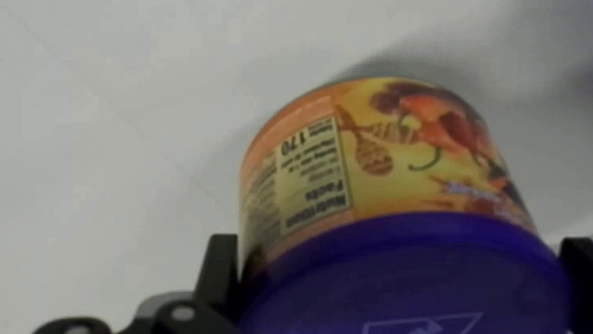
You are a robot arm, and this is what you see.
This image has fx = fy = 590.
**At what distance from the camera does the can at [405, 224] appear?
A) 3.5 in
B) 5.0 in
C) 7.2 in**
B) 5.0 in

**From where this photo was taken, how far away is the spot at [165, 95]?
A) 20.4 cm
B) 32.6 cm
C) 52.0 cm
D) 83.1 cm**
A) 20.4 cm

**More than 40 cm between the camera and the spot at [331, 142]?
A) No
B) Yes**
A) No

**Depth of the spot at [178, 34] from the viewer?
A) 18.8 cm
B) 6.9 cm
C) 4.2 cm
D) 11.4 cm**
A) 18.8 cm

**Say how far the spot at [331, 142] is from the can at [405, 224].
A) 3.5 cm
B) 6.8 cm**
A) 3.5 cm

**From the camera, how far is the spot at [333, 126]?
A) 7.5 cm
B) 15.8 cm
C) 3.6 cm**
B) 15.8 cm

